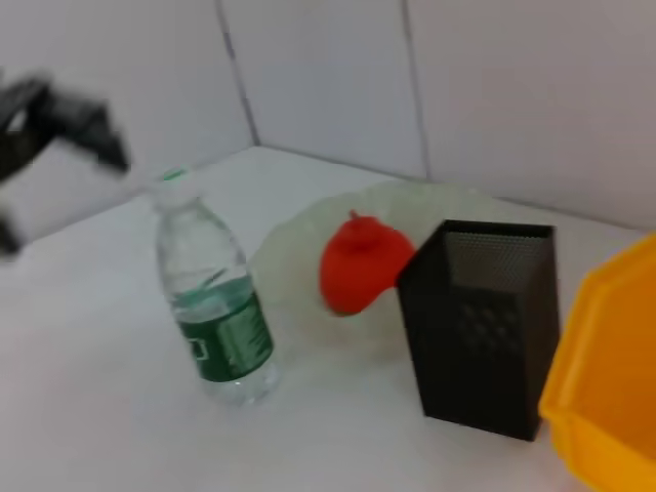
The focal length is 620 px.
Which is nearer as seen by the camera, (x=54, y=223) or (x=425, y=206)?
(x=425, y=206)

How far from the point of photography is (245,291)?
16.96 inches

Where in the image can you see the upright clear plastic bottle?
(213,296)

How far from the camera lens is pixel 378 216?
61.2 cm

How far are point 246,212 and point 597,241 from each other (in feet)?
1.381

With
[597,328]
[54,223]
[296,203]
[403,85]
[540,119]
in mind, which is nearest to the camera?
[597,328]

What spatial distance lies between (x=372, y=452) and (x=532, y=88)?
357 millimetres

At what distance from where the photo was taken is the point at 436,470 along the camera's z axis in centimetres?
37.1

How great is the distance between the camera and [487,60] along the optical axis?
590 mm

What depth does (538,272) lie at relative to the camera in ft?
1.123

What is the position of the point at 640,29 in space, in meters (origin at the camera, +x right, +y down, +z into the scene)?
(0.228, -0.163, 0.467)

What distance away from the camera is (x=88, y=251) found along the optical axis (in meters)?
0.794

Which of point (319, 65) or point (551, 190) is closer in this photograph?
point (551, 190)

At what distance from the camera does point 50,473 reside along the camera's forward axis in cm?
44.9

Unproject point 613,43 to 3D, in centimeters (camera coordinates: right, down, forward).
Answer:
(21.7, -15.9, 48.8)

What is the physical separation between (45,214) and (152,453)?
54.7 cm

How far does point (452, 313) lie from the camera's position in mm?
348

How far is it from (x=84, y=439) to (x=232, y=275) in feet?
0.592
